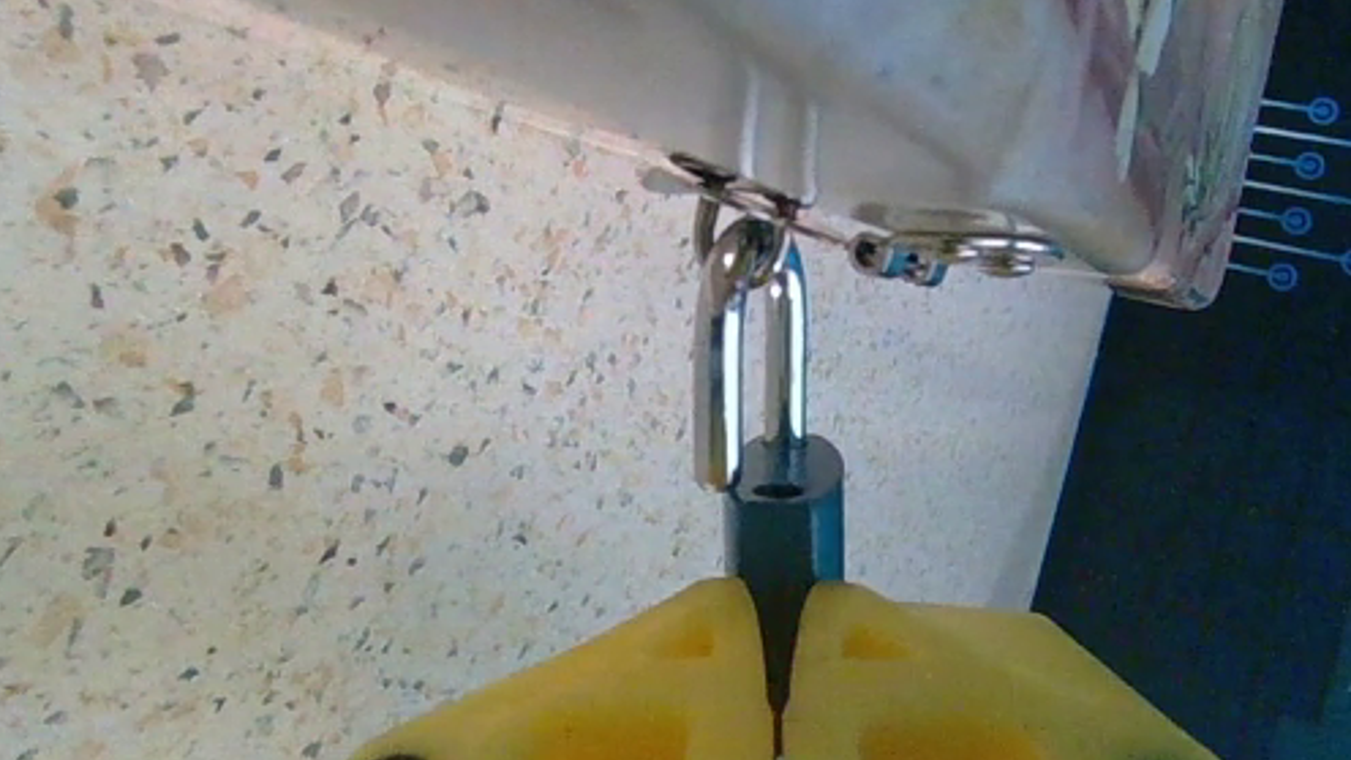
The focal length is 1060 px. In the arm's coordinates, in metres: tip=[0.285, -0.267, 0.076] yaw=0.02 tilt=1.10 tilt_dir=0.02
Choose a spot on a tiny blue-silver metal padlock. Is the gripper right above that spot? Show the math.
Tiny blue-silver metal padlock: pixel (785, 499)
Where the gripper would land: (268, 429)
Offset right in the image ~ 0.002 m
Offset up in the image ~ 0.013 m, ignoring height (the point only appears below the landing spot because of the viewpoint)
Image right, in the arm's axes = (cos(yaw), sin(yaw)) = (cos(0.02), sin(0.02)) = (1.000, 0.020)
Image up, in the arm's axes = (-sin(yaw), cos(yaw)) = (-0.020, 1.000)
Move = offset right * image right + offset up * image up = 0.002 * (1.000, 0.020) + 0.013 * (-0.020, 1.000) = (0.002, 0.013) m
Goal = tip + move = (0.285, -0.267) + (0.002, 0.013) = (0.287, -0.254) m
Length of the move = sqrt(0.002**2 + 0.013**2) = 0.013 m
Lined up (within 0.02 m)? 0.013 < 0.02, so yes
